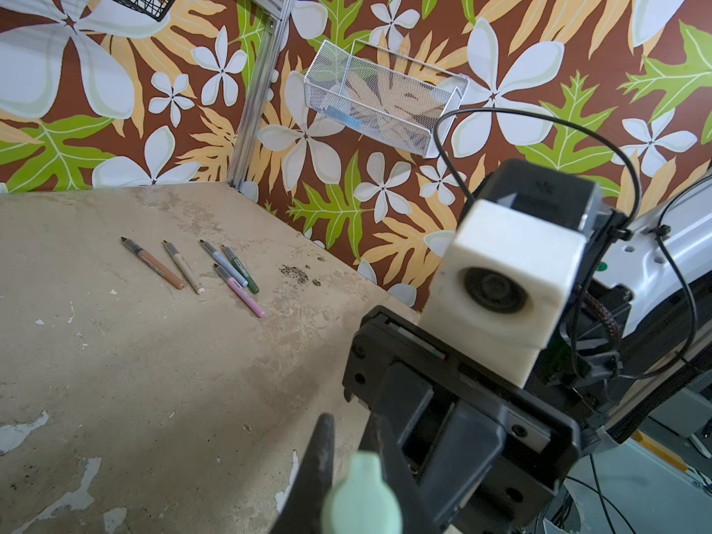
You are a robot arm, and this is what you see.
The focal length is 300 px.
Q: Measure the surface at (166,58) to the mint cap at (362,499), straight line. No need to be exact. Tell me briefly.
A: About 695mm apart.
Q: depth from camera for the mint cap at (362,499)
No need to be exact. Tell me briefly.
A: The depth is 63mm.
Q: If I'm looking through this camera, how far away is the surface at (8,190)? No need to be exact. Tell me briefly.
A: It's roughly 428mm from the lens.
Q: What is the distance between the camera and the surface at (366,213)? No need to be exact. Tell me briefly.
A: 726mm or so.
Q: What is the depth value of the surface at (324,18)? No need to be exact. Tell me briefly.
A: About 649mm from the camera.
